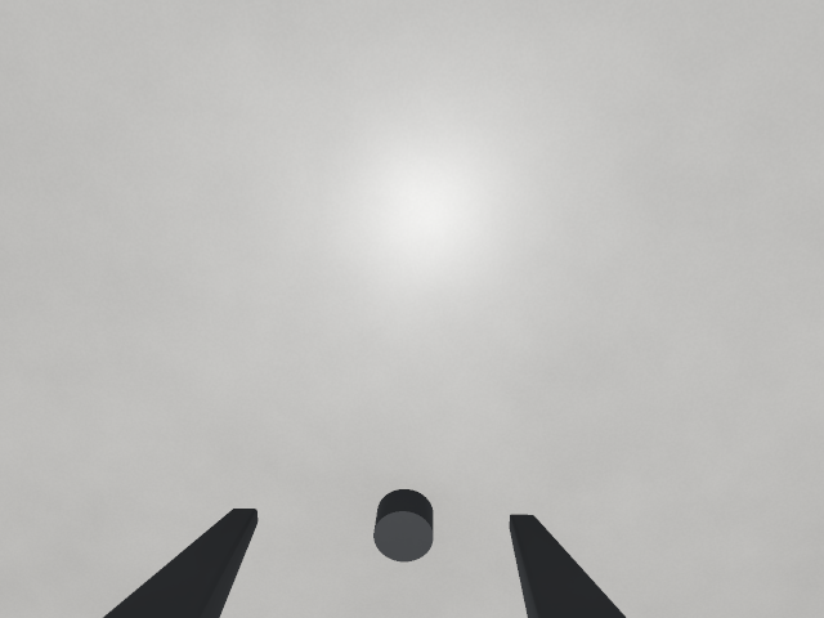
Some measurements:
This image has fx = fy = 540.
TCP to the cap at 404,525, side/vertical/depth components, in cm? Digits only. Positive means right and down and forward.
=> +0.6, +0.2, +0.0
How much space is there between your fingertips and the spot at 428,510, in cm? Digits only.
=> 1.4
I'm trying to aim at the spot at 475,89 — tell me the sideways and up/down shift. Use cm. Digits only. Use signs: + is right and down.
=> +2.4, -11.7
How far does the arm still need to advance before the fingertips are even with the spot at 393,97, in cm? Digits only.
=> 1.1
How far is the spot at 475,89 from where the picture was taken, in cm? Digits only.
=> 13.5
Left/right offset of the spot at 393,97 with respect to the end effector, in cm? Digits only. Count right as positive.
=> +0.3
